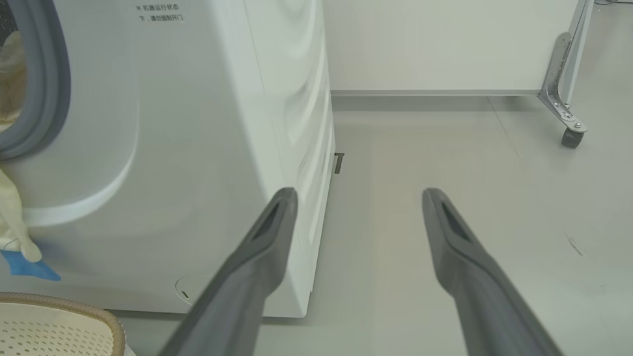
Input: Out of the point at (394,194) and the point at (391,272), which is closer in? Reply in plain English.
Output: Comparing the point at (394,194) and the point at (391,272), the smaller distance from the camera belongs to the point at (391,272).
Input: Checking: how far is the point at (6,164) from my camera right now? Reply in plain English.
Output: The z-distance from the camera to the point at (6,164) is 11.5 inches.
Input: Depth-wise, which is further back, the point at (53,245) or the point at (241,11)? Reply in plain English.
Output: Between the point at (53,245) and the point at (241,11), the more distant from the lens is the point at (53,245).
Input: how far apart the point at (6,164) and the point at (241,11)
Reply in plain English.
Output: Taking depth into account, the point at (6,164) and the point at (241,11) are 9.8 inches apart.
Input: Depth estimate for the point at (475,142), please. Reply in plain English.
Output: The camera is separated from the point at (475,142) by 26.8 inches.
Input: Estimate how far from the lens the point at (630,249) is. Reply in plain English.
Output: Measured from the camera, the point at (630,249) is 16.3 inches away.
Input: Distance, the point at (53,245) to the point at (391,272)? Reply in plain English.
Output: In the real scene, the point at (53,245) and the point at (391,272) are separated by 15.2 inches, point to point.
